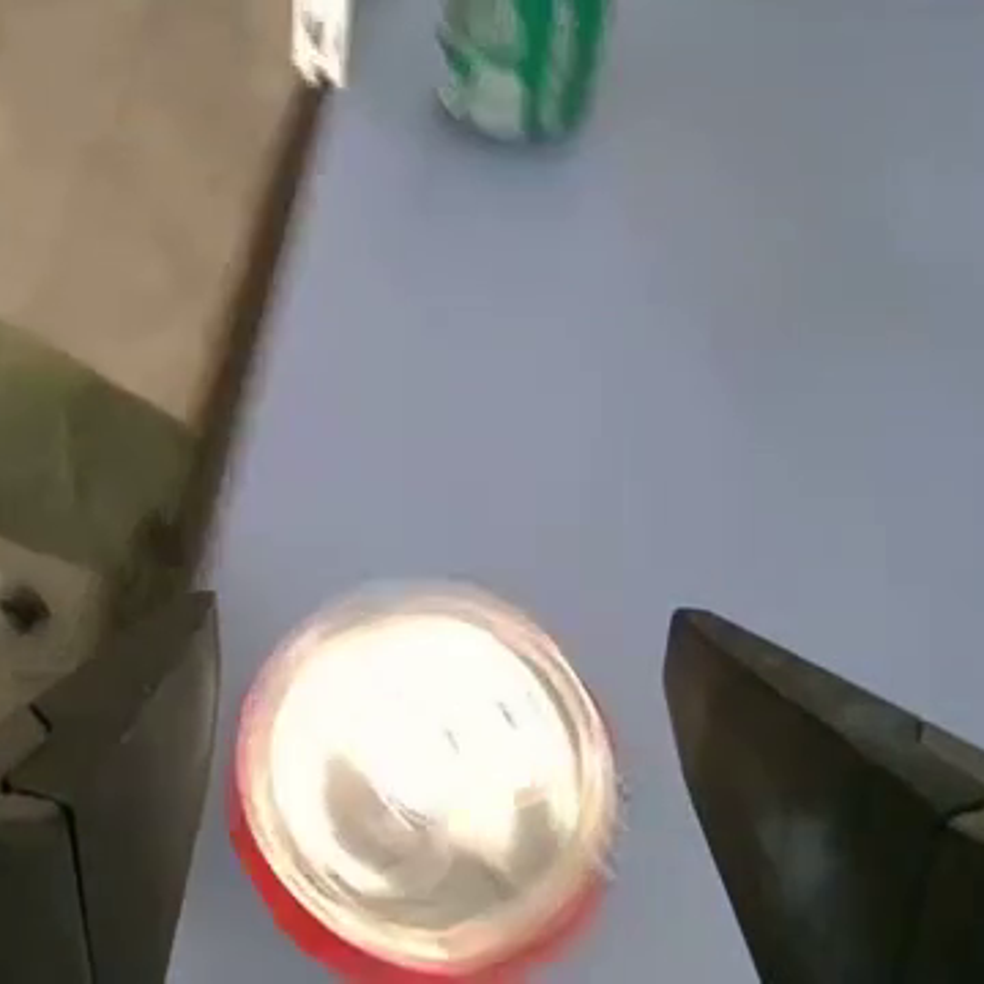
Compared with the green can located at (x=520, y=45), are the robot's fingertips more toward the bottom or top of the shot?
bottom
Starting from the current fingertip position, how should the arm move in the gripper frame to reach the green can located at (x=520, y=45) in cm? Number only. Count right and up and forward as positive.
4.4, 9.7, 26.5
